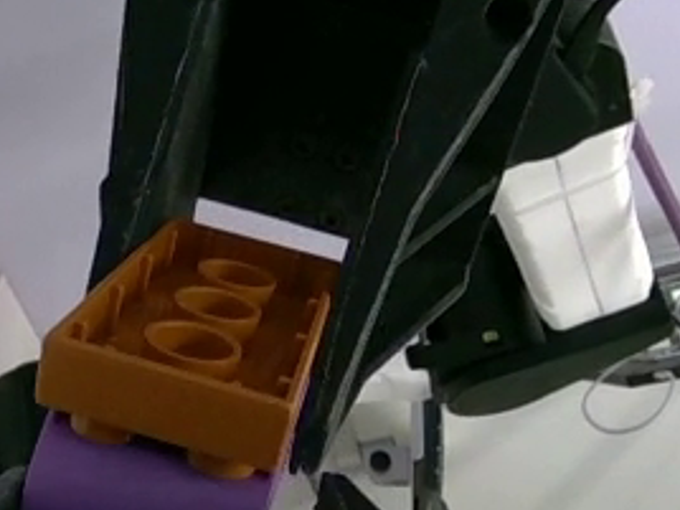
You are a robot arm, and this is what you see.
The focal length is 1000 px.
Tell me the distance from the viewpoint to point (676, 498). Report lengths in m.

1.46 m

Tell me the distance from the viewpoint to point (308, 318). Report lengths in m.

0.15 m

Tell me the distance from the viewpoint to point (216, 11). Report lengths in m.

0.18 m

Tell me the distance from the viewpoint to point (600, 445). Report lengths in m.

1.35 m

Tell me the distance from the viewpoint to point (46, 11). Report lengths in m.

0.70 m

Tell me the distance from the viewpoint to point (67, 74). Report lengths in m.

0.74 m

